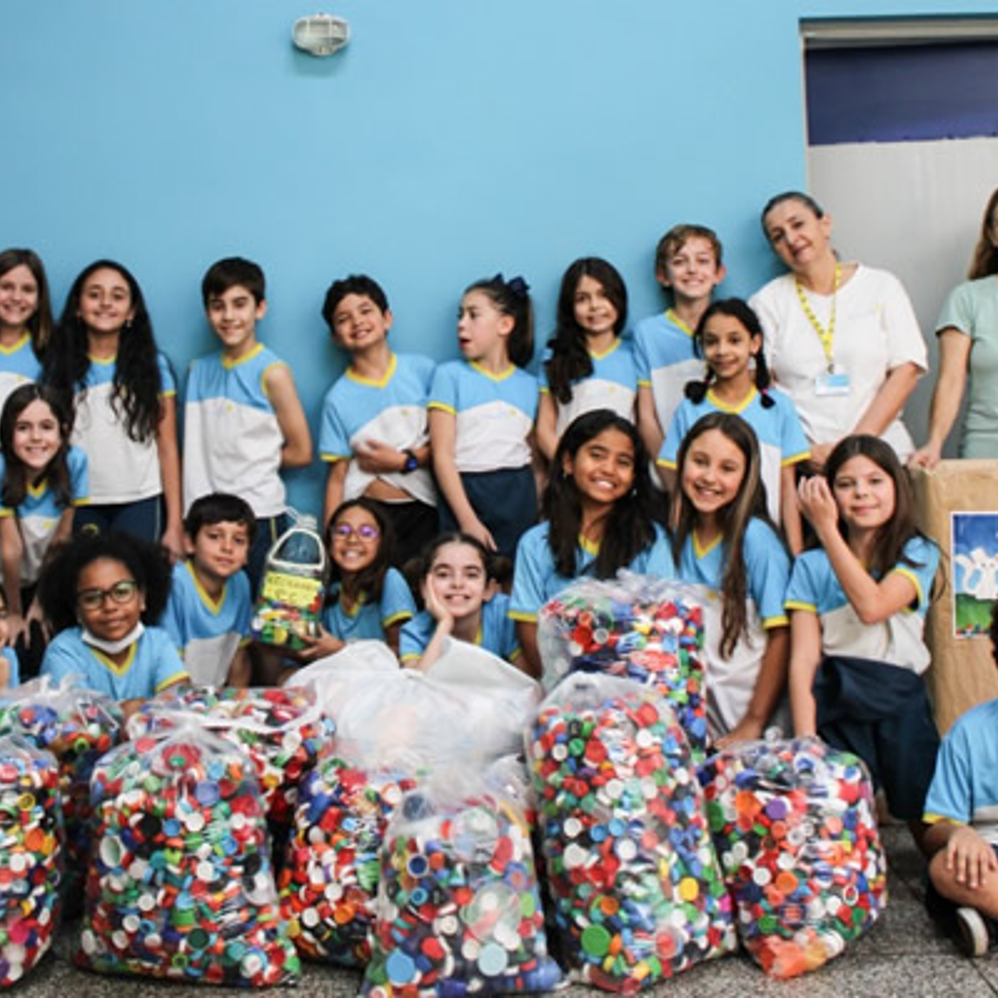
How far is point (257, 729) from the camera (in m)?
2.484
